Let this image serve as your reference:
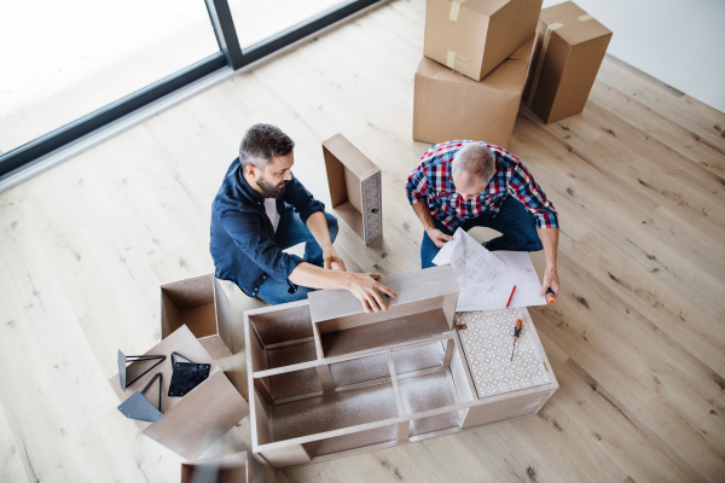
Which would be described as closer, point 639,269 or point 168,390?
point 168,390

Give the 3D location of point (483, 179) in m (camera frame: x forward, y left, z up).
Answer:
(1.52, -0.41, 0.21)

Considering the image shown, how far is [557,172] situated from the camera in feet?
8.25

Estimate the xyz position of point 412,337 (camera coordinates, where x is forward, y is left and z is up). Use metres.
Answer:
(1.56, -0.17, -0.33)

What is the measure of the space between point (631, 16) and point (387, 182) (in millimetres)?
1840

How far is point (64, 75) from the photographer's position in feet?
9.25

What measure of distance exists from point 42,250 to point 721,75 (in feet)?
12.8

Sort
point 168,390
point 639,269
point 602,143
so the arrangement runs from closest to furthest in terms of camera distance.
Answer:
1. point 168,390
2. point 639,269
3. point 602,143

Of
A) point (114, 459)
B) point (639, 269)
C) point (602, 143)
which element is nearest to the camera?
point (114, 459)

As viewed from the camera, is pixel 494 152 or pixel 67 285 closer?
pixel 494 152

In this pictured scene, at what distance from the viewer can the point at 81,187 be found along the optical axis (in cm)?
264

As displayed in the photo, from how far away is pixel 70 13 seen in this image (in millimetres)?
2658

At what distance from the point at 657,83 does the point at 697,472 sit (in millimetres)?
2274

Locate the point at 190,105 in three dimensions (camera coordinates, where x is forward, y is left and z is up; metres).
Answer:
(2.96, 1.14, 0.90)

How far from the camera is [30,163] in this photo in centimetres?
275

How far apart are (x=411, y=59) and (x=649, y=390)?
2400mm

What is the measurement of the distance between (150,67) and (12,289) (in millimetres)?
1605

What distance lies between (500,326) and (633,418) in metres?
0.73

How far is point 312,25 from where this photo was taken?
10.6ft

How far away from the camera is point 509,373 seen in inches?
60.4

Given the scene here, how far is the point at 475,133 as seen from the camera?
247 centimetres

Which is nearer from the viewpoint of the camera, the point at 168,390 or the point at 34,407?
the point at 168,390

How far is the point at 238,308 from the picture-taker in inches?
84.8
